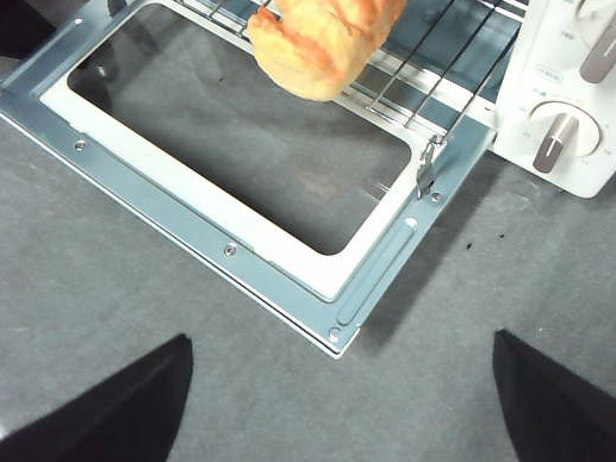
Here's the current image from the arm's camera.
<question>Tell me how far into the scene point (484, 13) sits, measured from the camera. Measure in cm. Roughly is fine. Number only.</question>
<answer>37</answer>
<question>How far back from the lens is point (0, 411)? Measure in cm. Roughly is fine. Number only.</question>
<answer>33</answer>
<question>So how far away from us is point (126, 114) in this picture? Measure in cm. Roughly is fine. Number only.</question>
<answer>40</answer>
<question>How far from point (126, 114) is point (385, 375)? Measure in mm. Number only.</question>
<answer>257</answer>
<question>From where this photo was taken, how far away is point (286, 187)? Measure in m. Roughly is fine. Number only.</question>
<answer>0.36</answer>
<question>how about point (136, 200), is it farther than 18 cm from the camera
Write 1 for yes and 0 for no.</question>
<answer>1</answer>
